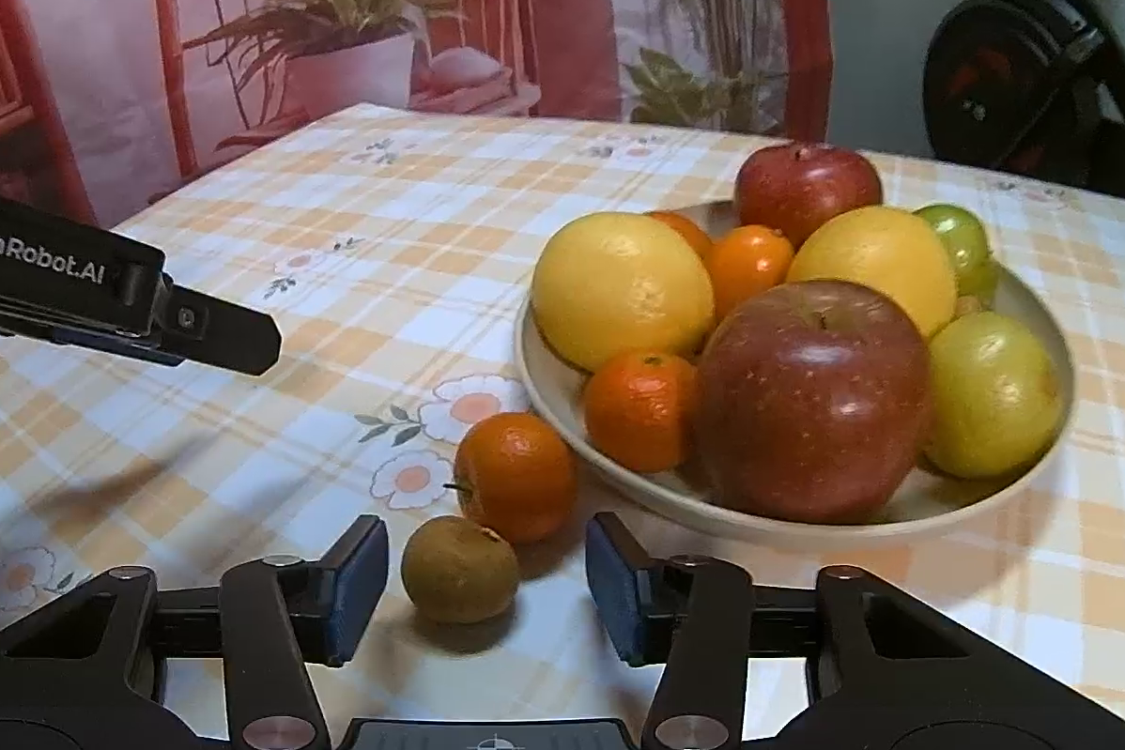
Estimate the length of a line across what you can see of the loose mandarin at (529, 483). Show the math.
Real span ~ 3.5 cm
Edges: (461, 441), (573, 511)
Span in pixels = sqrt((573 - 461)**2 + (511 - 441)**2) = 132 px
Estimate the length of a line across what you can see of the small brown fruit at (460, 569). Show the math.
Real span ~ 2.7 cm
Edges: (460, 516), (460, 625)
Span in pixels = 625 - 516 = 109 px
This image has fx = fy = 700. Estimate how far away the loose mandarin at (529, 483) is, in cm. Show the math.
Distance from the camera = focal length * real span / span in pixels = 700 * 3.5 / 132 = 18.6 cm
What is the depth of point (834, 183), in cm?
22.2
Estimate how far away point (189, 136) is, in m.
0.665
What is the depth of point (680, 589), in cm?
9.5
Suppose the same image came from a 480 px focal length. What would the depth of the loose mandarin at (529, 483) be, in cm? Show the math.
Distance from the camera = focal length * real span / span in pixels = 480 * 3.5 / 132 = 12.7 cm
